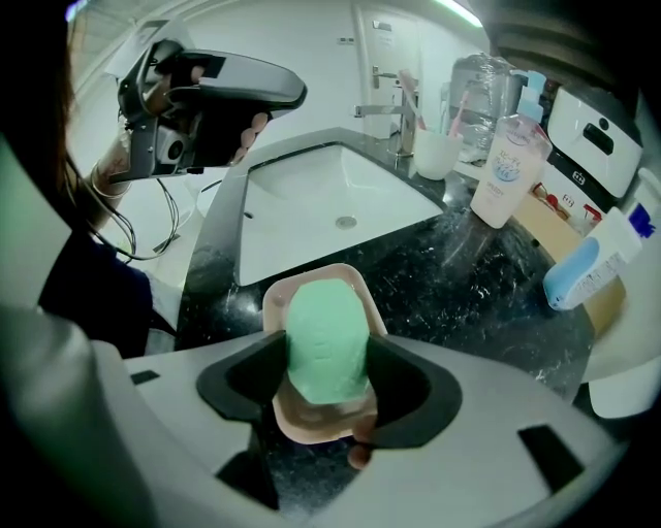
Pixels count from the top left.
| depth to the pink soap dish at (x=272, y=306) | 12.6 centimetres |
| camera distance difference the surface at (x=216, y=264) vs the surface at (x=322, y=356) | 8.7 centimetres |
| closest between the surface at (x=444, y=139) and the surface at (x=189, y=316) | the surface at (x=189, y=316) |
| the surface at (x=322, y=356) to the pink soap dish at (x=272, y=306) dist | 6.0 centimetres |
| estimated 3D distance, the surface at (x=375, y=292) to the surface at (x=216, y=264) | 19.8 centimetres |
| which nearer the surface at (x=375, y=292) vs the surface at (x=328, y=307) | the surface at (x=328, y=307) |
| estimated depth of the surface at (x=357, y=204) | 39.9 centimetres |
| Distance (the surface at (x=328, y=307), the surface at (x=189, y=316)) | 17.0 centimetres |
